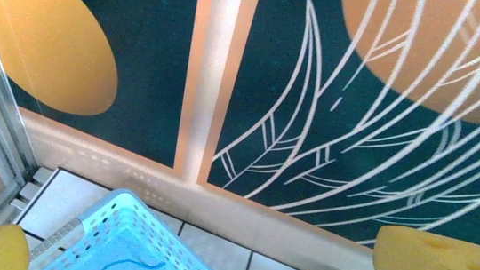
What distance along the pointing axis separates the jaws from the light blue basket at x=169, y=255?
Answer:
0.231m
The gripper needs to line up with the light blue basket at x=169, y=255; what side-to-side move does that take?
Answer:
0.033m left
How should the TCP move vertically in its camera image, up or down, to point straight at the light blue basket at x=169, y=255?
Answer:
down
